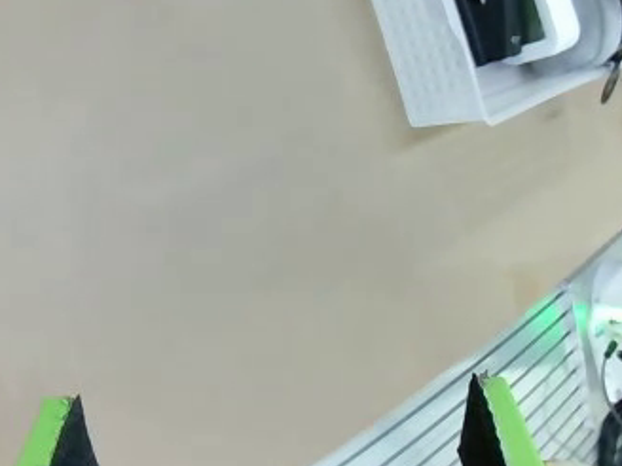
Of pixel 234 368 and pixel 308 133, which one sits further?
pixel 308 133

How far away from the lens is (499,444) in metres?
0.112

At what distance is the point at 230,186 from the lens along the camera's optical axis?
0.404m

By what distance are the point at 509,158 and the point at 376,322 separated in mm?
224

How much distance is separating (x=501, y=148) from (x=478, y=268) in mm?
113

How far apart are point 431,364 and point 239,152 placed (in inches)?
8.91

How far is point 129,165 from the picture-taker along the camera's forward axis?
1.189 ft

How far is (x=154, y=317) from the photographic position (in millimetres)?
366

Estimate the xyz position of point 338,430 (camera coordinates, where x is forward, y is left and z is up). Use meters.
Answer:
(0.449, -0.020, -0.132)

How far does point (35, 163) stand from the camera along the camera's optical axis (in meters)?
0.326

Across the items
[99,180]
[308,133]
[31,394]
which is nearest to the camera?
[31,394]

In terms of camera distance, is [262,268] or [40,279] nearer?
[40,279]

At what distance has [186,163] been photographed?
0.385 meters

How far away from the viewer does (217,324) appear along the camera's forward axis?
15.47 inches

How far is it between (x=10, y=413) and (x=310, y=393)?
0.633 feet

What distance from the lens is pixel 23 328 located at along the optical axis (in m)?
0.318

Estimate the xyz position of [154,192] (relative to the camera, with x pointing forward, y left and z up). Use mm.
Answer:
(371, 86, 22)

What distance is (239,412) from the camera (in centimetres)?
39.9

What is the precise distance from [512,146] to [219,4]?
0.321m

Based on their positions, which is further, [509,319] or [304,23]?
[509,319]

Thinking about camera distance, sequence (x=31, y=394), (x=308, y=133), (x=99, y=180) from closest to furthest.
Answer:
(x=31, y=394)
(x=99, y=180)
(x=308, y=133)

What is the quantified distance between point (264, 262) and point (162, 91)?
0.392 feet

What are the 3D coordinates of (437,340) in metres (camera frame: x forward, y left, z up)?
(0.520, -0.098, -0.082)
